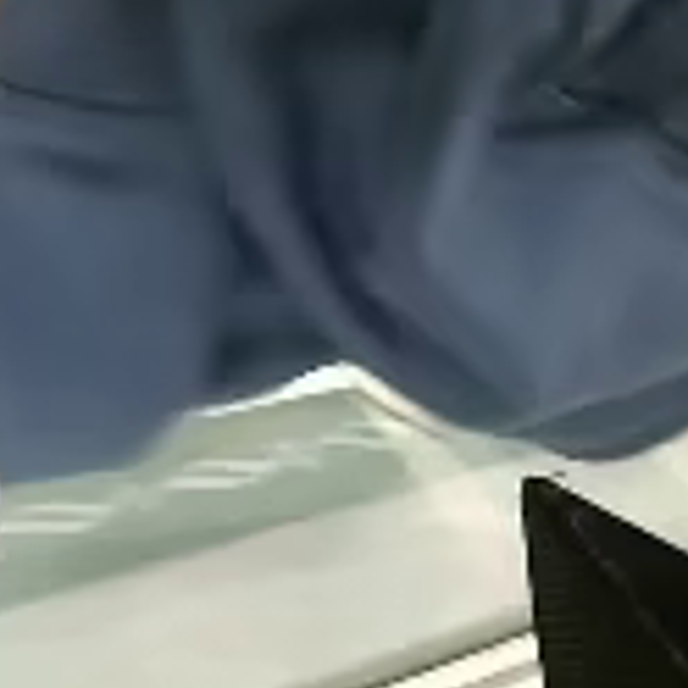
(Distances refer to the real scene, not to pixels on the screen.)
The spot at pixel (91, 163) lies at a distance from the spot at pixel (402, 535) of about 125 mm.
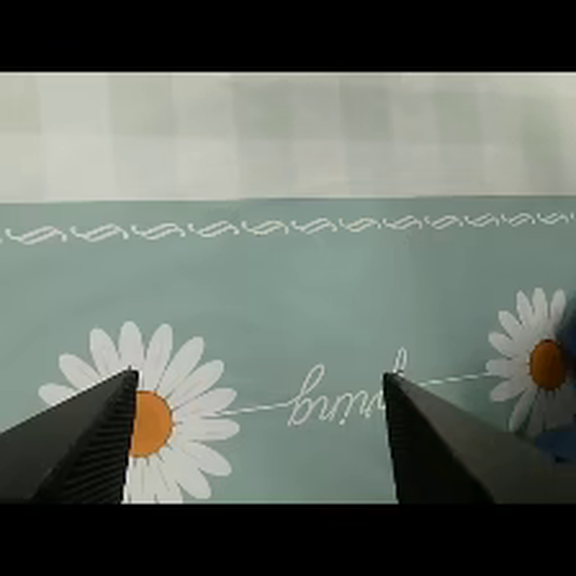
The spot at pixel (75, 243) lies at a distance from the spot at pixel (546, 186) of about 359 mm.
